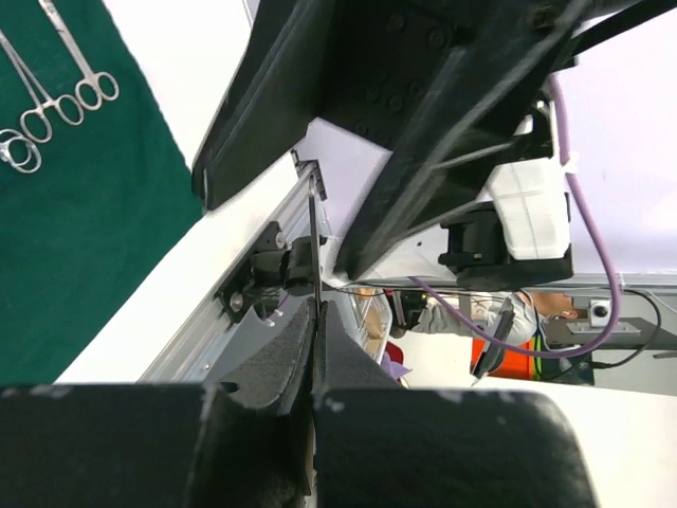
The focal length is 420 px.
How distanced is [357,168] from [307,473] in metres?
0.847

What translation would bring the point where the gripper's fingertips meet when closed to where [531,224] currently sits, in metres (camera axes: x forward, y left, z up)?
(0.221, -0.180, 0.047)

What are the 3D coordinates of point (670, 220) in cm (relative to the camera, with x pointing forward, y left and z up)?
(70.7, -57.4, 6.6)

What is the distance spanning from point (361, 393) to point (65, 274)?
44.6 centimetres

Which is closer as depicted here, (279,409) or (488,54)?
(279,409)

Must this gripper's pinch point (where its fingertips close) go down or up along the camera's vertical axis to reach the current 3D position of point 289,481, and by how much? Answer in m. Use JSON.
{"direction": "down", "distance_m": 0.018}

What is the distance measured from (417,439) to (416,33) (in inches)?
5.49

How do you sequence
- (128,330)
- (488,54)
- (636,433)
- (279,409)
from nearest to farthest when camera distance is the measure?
1. (279,409)
2. (488,54)
3. (128,330)
4. (636,433)

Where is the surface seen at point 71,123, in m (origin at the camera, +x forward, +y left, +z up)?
(0.400, 0.257, 0.132)

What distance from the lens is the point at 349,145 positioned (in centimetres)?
85.1

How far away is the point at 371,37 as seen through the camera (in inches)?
5.57

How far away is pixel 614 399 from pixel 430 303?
185.2 centimetres

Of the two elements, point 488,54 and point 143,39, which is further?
point 143,39

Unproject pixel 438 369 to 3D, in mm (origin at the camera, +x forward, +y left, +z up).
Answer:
(2835, -697, -757)

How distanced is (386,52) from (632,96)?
647mm

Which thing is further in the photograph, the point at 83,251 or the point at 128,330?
the point at 128,330

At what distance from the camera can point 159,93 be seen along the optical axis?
1.644 feet

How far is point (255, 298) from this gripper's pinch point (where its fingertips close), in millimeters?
547

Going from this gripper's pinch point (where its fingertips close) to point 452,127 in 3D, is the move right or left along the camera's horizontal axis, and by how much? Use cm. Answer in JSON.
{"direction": "right", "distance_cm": 3.6}

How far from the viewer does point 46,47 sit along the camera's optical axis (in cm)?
37.9

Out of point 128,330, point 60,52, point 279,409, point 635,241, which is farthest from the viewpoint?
point 635,241

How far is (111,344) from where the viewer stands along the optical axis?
1.452 feet

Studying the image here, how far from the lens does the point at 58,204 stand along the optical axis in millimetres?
388

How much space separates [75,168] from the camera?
1.324 feet

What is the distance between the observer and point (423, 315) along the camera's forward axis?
1.943 meters

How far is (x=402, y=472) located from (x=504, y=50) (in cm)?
11.1

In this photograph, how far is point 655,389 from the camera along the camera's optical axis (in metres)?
2.760
